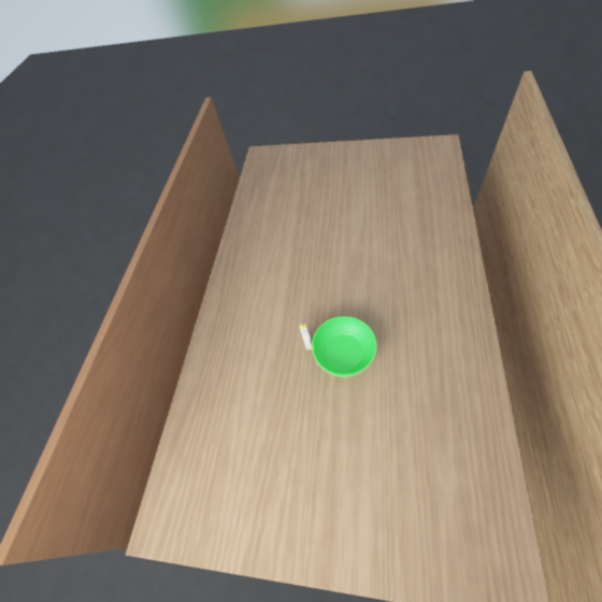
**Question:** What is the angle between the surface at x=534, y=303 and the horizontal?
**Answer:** 90°

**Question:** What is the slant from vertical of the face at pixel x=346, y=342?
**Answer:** 90°

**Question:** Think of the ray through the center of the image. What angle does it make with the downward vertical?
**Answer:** 33°

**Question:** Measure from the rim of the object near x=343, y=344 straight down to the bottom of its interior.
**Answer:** 41 mm

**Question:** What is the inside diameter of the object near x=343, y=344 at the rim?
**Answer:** 147 mm

